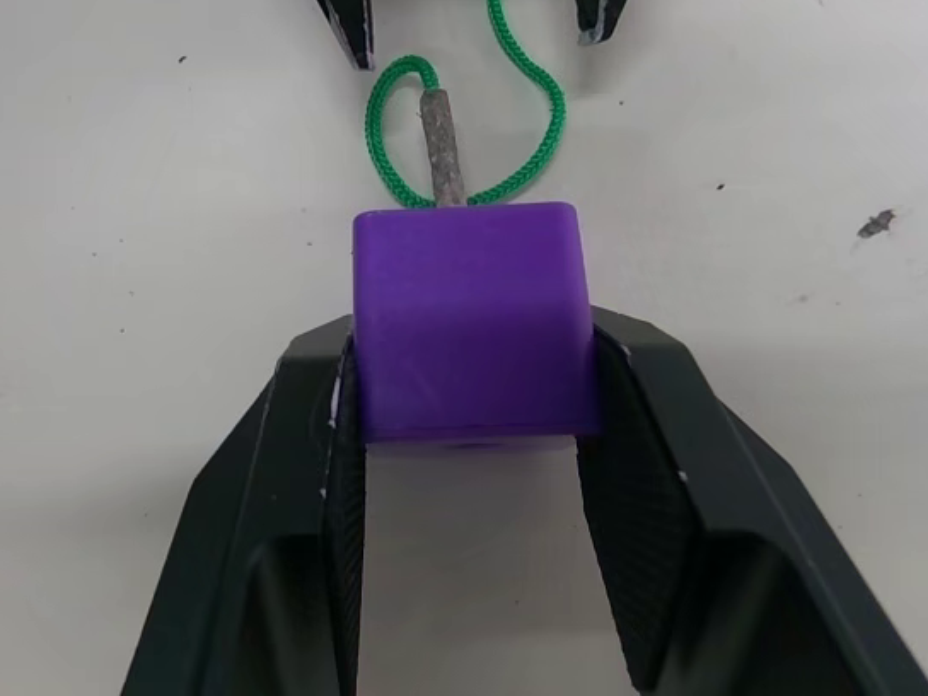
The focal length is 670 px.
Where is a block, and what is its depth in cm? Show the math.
Location: (473, 323)
Edge pixels: (355, 329), (590, 317)
Size in the image = √((590 − 355)² + (329 − 317)²) = 235 px
Physical size ≈ 2.8 cm
Distance = focal length × physical size ÷ size in the image = 670 × 2.8 ÷ 235 = 8.0 cm
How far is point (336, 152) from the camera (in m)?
0.118
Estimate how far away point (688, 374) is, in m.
0.071
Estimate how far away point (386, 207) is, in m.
0.114
